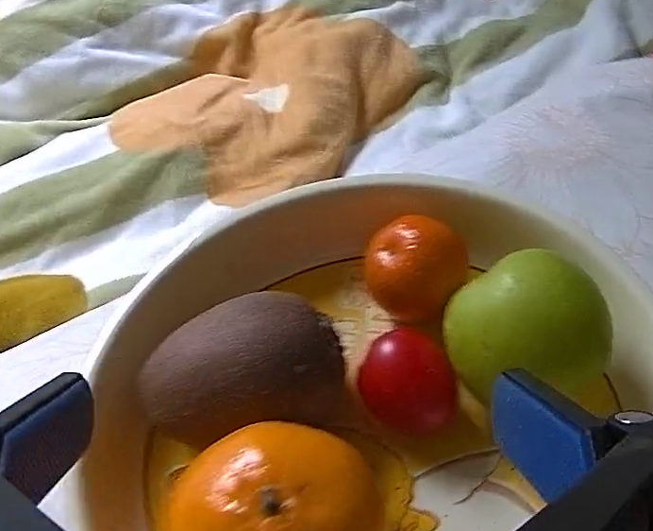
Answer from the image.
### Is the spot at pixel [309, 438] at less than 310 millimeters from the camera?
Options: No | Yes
Yes

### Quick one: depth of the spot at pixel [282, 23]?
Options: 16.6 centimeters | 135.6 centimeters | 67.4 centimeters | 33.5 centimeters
67.4 centimeters

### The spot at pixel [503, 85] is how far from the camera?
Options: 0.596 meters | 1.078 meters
0.596 meters

